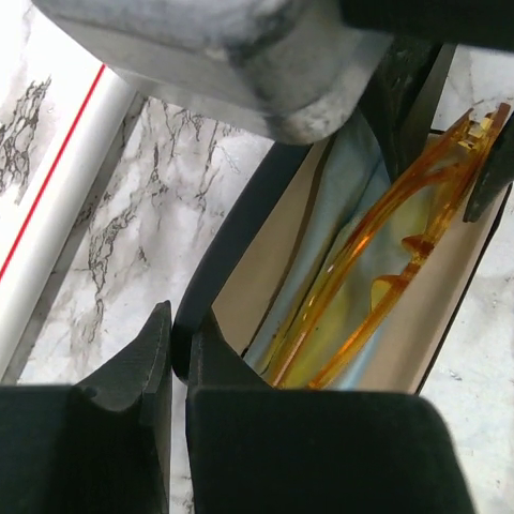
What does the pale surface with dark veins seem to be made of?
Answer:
Marble, or a marble-look material
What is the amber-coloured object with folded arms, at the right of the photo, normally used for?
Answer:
It is a pair of glasses, normally worn over the eyes to help someone see or to protect them.
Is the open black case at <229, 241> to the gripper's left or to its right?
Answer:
Hmm, right.
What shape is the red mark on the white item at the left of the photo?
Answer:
A long, thin straight line
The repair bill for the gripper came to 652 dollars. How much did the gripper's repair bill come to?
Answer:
The gripper's repair bill came to 652 dollars.
